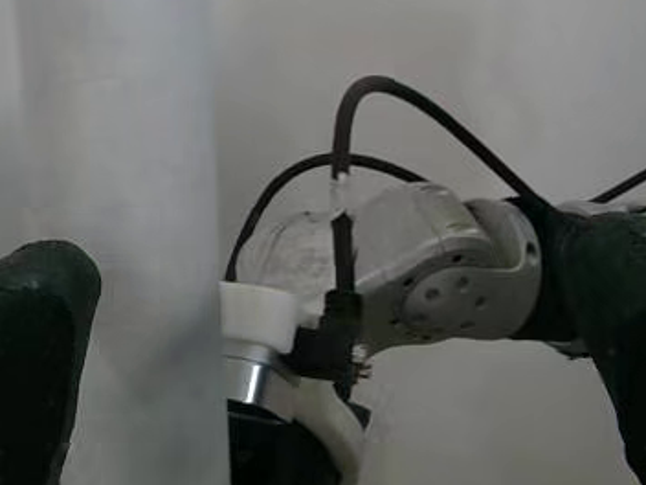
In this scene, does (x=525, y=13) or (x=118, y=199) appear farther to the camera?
(x=525, y=13)

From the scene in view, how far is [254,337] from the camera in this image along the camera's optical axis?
9.47 inches

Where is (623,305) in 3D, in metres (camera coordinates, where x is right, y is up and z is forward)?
(0.033, -0.007, 0.086)

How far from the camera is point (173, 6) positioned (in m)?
0.12

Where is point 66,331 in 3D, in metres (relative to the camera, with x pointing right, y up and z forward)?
(-0.029, -0.010, 0.084)

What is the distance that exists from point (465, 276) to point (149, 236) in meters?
0.17

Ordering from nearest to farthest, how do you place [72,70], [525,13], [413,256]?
1. [72,70]
2. [413,256]
3. [525,13]

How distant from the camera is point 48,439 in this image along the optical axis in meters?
0.08

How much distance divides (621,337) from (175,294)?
0.212 feet

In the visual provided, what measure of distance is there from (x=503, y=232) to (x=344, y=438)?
0.09m

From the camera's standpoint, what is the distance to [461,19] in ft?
1.39

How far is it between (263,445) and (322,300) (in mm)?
50

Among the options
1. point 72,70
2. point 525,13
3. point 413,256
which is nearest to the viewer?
point 72,70

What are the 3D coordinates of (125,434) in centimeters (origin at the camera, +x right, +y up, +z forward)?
(-3.3, -3.1, 12.5)

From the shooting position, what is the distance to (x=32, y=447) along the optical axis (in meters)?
0.07

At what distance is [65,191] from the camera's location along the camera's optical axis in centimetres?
11.8

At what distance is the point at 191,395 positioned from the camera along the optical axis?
0.12 m

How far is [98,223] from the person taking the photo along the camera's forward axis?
11.9 cm

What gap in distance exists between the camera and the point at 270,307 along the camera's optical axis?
9.67 inches

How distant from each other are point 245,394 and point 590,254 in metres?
0.16

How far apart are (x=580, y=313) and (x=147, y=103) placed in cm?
7.0

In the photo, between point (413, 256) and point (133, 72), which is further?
point (413, 256)
